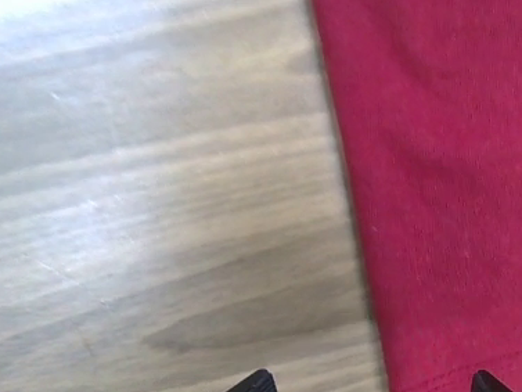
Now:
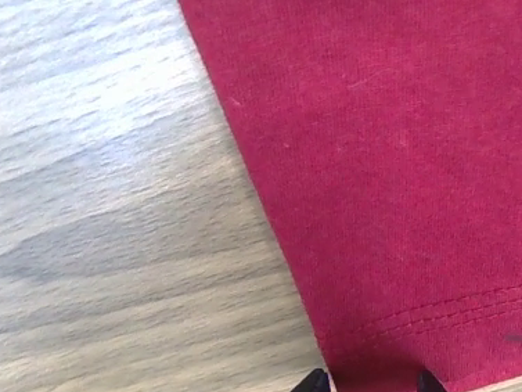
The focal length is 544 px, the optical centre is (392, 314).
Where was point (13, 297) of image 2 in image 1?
[154, 364]
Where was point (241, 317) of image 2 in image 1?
[320, 382]
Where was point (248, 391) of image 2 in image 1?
out of view
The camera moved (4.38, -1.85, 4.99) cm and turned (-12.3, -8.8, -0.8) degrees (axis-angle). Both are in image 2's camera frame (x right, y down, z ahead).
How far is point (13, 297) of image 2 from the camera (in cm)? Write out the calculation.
Same point in image 1: (154, 364)
Lens distortion: too large to triangulate
Depth ≈ 13.1 cm
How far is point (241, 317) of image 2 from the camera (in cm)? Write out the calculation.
Same point in image 1: (320, 382)
Lens distortion: small
With the camera's turn undone = (320, 382) rotated by (12.3, 8.8, 0.8) degrees = (404, 264)
Disparity in x = 404 - 241 = 163 px
Pixels from centre = 404 - 392 = 12 px
Depth = (focal length × move right - pixels from centre × move ahead) / disparity = (544 × 4.38 - 12 × 4.99) / 163 = (2382.72 - 59.88) / 163 = 2322.84 / 163 = 14.3 cm
